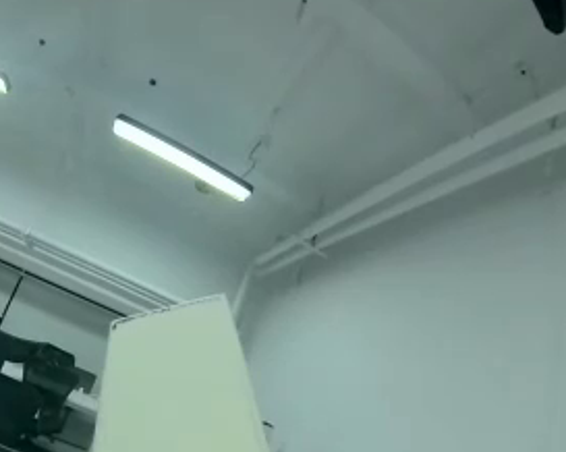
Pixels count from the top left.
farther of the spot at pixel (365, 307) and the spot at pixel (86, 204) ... spot at pixel (86, 204)
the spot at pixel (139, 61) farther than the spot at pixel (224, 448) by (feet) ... 8.1
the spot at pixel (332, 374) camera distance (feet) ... 7.5
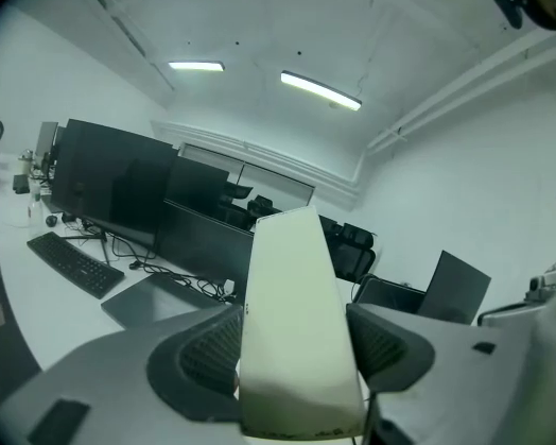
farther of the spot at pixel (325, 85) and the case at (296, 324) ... spot at pixel (325, 85)
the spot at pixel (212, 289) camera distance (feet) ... 1.9
